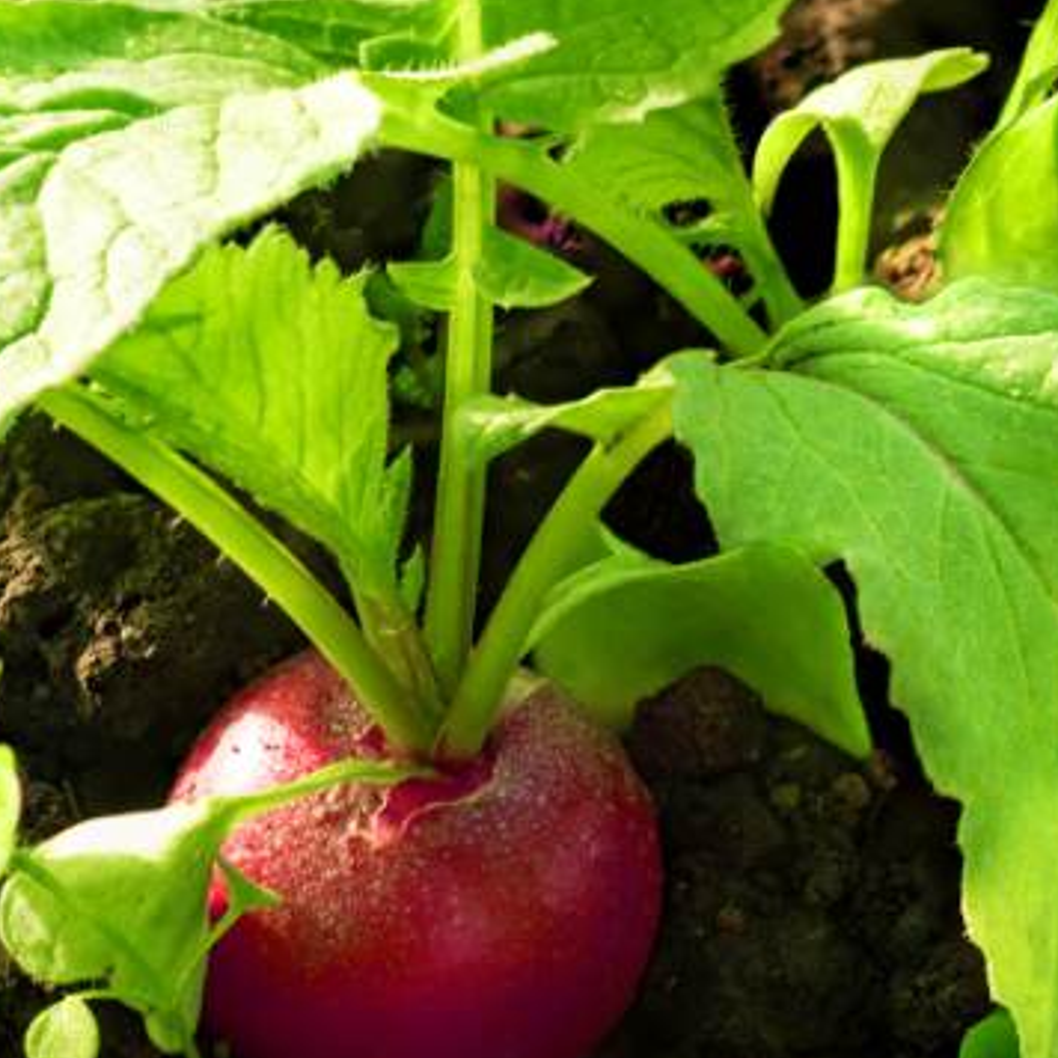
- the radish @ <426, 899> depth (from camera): 275 millimeters.
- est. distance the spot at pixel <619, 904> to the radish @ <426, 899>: 15 millimeters.
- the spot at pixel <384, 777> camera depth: 275 millimeters.
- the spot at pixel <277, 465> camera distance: 264 millimeters.
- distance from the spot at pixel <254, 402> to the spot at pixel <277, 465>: 5 millimeters.
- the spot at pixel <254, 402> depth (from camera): 261 millimeters.
